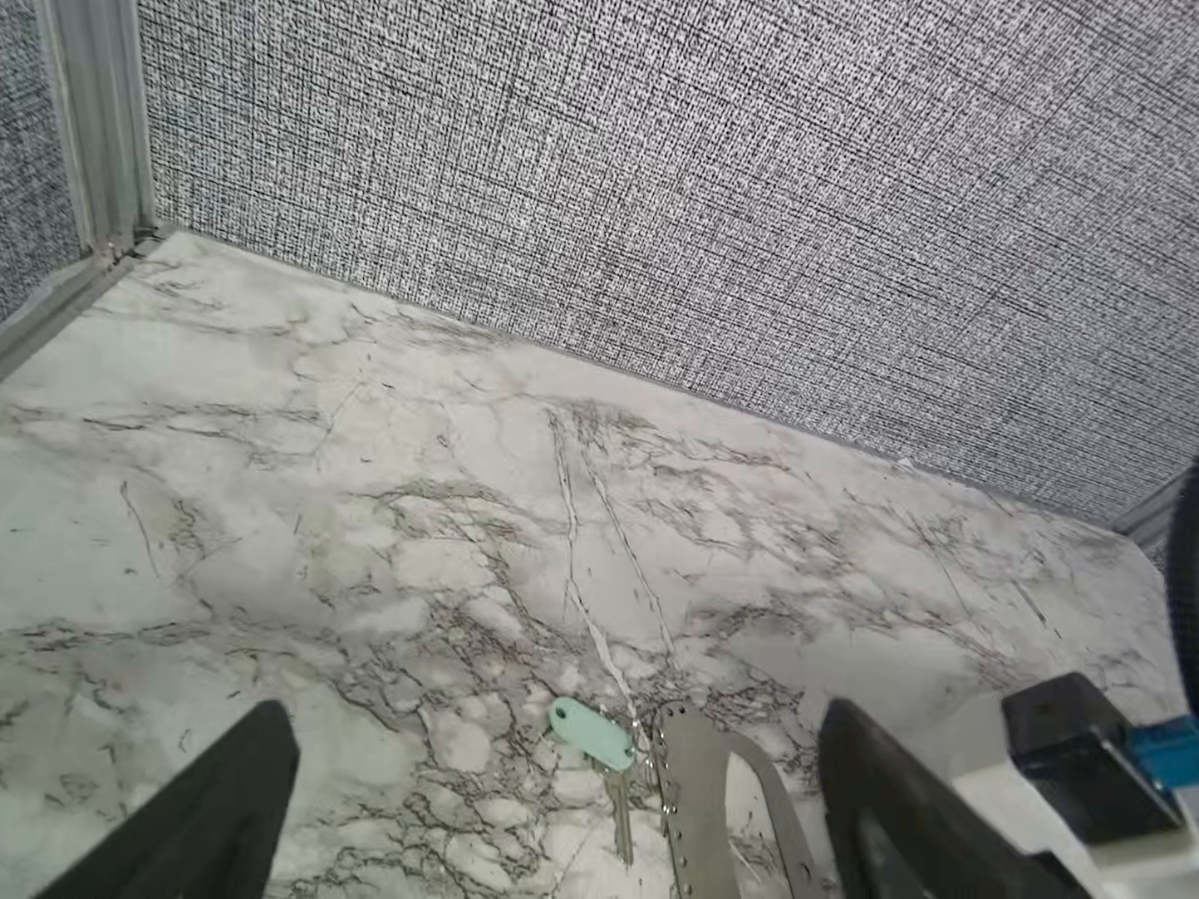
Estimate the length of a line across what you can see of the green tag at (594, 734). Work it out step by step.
Actual size ≈ 5.0 cm
Edge pixels: (551, 707), (633, 759)
Apparent size = √((633 - 551)² + (759 - 707)²) = 97 px
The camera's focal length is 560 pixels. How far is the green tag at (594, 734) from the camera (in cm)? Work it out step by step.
Depth = focal length × actual size / apparent size = 560 × 5.0 / 97 = 28.9 cm
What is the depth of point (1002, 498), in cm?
64.6
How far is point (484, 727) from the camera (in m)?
0.282
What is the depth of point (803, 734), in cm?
34.2
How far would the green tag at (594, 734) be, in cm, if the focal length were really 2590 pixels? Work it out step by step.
Depth = focal length × actual size / apparent size = 2590 × 5.0 / 97 = 133.5 cm
